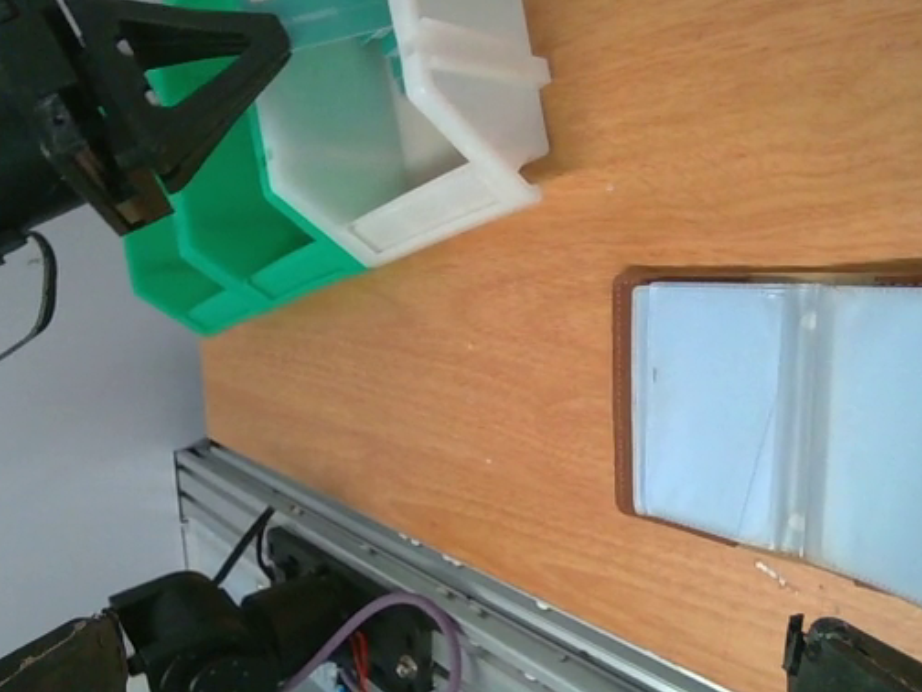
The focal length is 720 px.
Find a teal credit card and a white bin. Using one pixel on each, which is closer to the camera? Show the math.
Teal credit card: at (328, 4), depth ~ 30.5 cm
White bin: at (396, 173), depth ~ 38.8 cm
Depths: 30.5 < 38.8
Answer: teal credit card
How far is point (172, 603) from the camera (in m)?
0.430
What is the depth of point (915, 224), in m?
0.216
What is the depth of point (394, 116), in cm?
38.6
